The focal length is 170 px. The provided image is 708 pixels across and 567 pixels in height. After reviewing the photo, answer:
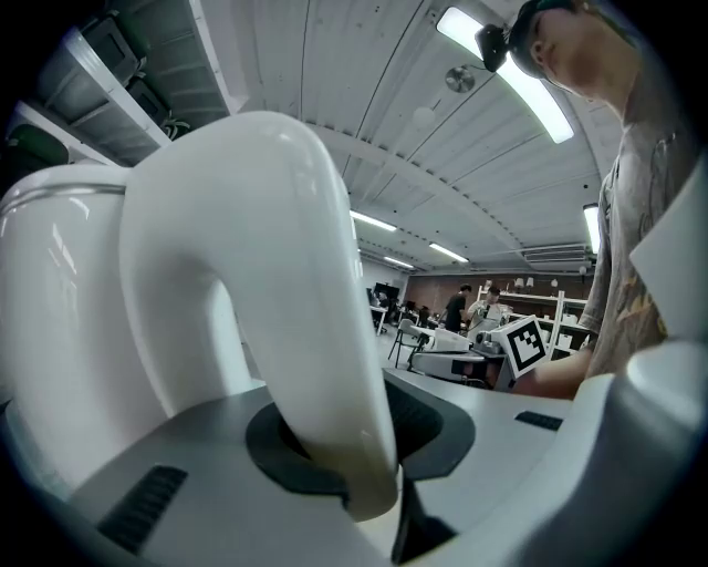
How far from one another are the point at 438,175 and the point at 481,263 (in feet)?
10.011

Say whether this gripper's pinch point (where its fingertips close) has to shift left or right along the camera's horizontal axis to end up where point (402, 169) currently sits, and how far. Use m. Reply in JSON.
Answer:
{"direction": "right", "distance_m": 0.619}

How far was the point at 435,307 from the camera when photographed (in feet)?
14.916

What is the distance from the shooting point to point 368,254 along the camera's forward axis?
4476mm

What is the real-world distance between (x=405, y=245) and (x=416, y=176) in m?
2.499

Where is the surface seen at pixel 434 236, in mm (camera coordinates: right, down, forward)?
(1994, -1195, 3944)

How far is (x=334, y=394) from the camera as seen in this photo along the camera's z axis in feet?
0.142

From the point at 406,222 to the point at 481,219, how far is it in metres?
1.688

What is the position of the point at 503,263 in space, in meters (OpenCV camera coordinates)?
(3.846, -0.529, 3.493)

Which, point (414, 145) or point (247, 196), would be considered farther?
point (414, 145)

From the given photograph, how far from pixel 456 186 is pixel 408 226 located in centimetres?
178.9

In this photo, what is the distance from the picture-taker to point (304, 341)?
0.042 metres

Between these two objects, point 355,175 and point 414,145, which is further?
point 355,175

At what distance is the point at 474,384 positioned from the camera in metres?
0.189

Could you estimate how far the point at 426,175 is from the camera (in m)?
2.040

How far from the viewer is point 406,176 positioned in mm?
2006

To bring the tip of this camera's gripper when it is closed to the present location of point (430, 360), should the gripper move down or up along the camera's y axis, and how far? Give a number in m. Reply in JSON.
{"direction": "down", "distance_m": 0.058}

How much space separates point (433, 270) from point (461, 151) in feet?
11.830

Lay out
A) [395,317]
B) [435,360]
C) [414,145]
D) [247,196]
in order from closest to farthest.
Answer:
1. [247,196]
2. [435,360]
3. [414,145]
4. [395,317]

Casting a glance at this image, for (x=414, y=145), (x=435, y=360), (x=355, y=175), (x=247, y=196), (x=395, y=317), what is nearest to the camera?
(x=247, y=196)

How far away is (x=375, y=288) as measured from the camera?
4816mm

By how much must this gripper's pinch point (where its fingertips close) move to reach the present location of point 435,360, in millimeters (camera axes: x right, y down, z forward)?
(106, 57, 104)

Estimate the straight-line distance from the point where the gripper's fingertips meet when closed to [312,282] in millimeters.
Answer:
89

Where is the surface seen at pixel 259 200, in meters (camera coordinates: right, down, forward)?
(-0.026, -0.022, 0.039)

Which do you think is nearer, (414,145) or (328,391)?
(328,391)

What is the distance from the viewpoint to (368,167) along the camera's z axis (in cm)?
231.5

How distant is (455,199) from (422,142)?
3.408 ft
